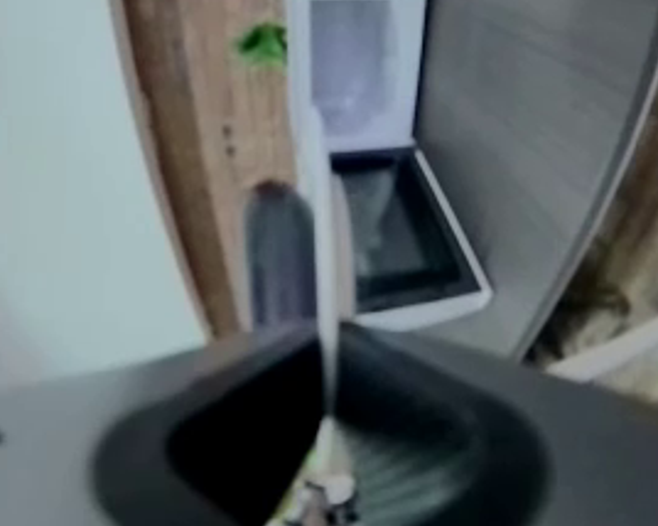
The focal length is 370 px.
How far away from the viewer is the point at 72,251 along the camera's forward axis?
1123 millimetres

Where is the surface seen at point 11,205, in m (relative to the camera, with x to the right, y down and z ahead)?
(-1.002, -0.116, 0.958)

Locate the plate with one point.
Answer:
(317,217)

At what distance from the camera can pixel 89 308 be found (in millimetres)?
1344

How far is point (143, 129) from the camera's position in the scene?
894 millimetres

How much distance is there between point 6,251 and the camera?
1.099 meters

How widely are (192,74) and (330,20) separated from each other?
1.381ft

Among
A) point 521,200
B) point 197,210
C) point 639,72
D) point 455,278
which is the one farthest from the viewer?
point 197,210

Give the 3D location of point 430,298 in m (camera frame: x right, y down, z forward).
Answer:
(0.140, 0.052, 0.518)

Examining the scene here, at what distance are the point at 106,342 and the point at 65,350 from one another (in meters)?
0.261

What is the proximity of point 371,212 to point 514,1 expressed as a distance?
0.394m

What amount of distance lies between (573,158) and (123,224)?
1.150 meters

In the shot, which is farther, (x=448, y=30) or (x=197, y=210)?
(x=197, y=210)

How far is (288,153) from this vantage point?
3.603ft

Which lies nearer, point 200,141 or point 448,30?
point 448,30

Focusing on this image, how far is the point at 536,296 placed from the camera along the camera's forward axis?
1.381 ft

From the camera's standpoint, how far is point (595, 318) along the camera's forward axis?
117.8cm

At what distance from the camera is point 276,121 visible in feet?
3.327
